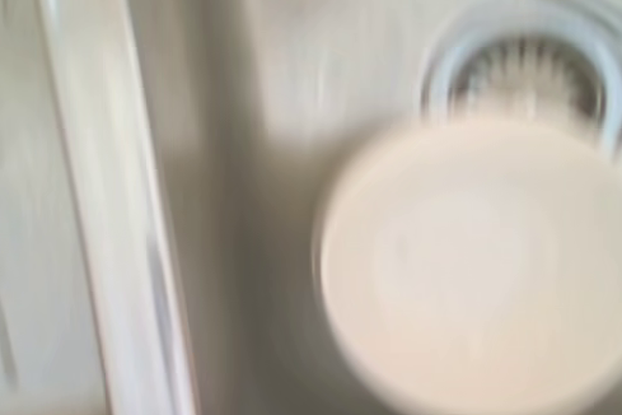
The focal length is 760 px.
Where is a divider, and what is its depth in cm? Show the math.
Location: (110, 203)
Edges: (75, 196), (158, 181)
Size in pixels = sqrt((158 - 75)^2 + (196 - 181)^2) = 84 px
Real size ≈ 2.6 cm
Depth = focal length * real size / size in pixels = 760 * 2.6 / 84 = 23.5 cm
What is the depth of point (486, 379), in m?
0.371
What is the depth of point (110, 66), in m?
0.238
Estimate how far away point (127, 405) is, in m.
0.254
